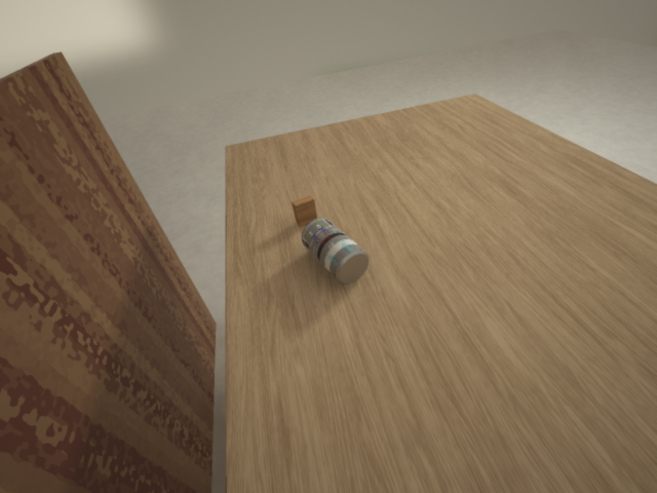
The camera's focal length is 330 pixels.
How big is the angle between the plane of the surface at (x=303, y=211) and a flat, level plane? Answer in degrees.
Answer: 90°
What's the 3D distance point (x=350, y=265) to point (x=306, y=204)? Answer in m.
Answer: 0.197 m
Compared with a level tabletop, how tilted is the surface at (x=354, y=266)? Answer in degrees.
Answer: 90°
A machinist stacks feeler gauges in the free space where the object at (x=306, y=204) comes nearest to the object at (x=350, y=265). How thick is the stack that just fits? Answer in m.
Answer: 0.072 m
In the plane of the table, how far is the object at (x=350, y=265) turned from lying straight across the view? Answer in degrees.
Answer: 57°
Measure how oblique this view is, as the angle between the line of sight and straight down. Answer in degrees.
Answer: 49°
